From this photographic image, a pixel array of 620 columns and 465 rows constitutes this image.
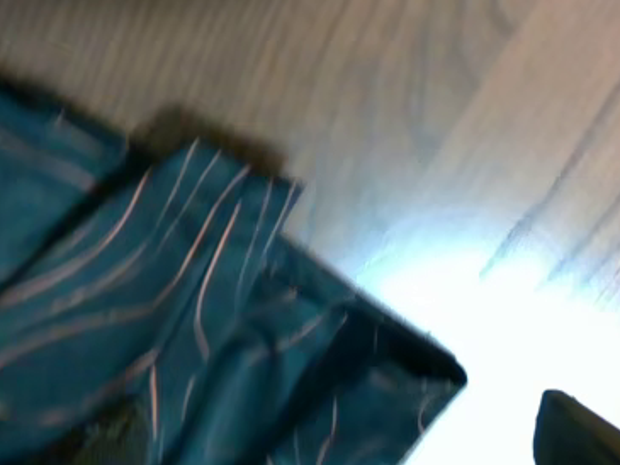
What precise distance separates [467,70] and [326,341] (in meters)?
0.123

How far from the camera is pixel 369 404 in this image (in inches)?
9.15

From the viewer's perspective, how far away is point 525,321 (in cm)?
23.9

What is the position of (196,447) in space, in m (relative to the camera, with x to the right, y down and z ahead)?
(-0.049, 0.093, 0.240)

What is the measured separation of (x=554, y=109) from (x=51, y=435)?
24.3 centimetres

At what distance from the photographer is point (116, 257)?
21.4cm

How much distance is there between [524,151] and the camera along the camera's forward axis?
219 millimetres

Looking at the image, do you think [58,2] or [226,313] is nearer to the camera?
[58,2]

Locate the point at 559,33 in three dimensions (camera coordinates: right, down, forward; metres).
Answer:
(0.097, -0.077, 0.207)

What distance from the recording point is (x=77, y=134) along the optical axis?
20.2 cm

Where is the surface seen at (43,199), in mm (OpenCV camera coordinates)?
(-97, -12, 207)

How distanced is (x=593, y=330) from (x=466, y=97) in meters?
0.123

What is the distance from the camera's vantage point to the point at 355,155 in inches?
8.42

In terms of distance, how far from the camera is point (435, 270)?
22.9 centimetres

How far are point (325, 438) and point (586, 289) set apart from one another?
0.434 feet

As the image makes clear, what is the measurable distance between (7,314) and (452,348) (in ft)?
0.595

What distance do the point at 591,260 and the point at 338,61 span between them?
138 mm

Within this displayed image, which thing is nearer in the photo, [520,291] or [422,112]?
[422,112]

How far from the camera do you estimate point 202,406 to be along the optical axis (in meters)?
0.234

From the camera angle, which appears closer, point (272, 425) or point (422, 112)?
point (422, 112)

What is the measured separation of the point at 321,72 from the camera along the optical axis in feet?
0.673

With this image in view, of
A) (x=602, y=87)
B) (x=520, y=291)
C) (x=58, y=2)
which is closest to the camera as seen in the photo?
(x=58, y=2)

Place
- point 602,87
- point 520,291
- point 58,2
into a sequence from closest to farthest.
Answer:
point 58,2 → point 602,87 → point 520,291
